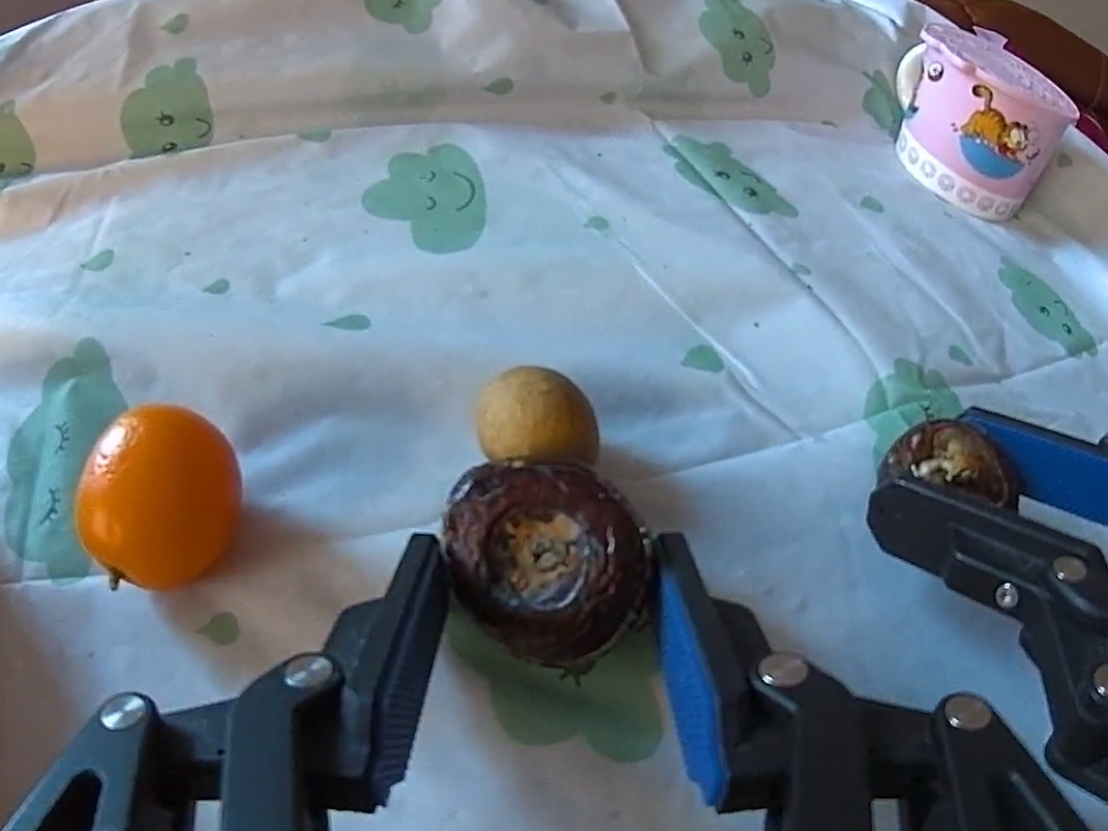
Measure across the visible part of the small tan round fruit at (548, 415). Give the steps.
Actual size ≈ 2.6 cm
Opposite edges: (475, 411), (595, 418)
Size in the image = √((595 − 475)² + (418 − 411)²) = 120 px
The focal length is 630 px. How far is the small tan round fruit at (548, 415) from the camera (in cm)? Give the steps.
Depth = focal length × actual size ÷ size in the image = 630 × 2.6 ÷ 120 = 13.7 cm
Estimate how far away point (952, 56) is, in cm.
23.5
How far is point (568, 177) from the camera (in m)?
0.230
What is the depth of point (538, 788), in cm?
10.1
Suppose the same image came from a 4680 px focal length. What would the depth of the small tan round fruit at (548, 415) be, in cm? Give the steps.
Depth = focal length × actual size ÷ size in the image = 4680 × 2.6 ÷ 120 = 101.4 cm
